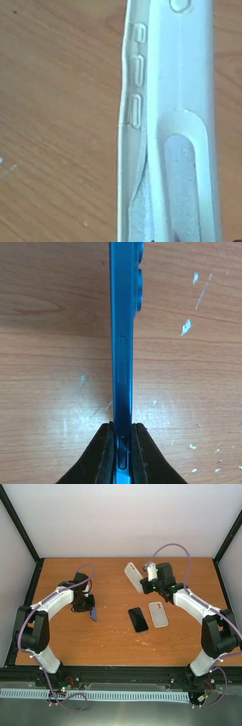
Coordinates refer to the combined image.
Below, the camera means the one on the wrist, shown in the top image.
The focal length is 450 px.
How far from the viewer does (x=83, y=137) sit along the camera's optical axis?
32.0 cm

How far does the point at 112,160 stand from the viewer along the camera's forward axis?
305 mm

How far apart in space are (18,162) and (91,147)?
5.3 cm

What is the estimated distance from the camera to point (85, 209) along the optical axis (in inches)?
11.61

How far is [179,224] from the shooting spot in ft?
0.23

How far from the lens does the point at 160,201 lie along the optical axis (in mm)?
71

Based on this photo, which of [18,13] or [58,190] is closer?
[58,190]

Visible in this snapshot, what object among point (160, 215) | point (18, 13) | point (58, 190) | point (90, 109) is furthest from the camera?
point (18, 13)

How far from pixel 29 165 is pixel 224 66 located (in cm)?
15.2

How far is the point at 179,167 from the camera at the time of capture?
72 mm

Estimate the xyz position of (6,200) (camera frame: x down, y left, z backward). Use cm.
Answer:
(5.3, 7.5, -31.6)

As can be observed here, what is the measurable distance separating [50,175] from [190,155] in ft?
0.82

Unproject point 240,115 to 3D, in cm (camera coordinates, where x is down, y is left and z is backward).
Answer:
(-0.3, -8.0, -29.0)

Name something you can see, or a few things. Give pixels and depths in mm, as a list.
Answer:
- case (183,63): 72 mm

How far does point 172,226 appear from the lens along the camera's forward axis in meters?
0.07

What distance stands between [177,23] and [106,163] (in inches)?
9.31

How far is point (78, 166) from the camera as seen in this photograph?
1.019 feet

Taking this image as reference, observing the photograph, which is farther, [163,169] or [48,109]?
[48,109]
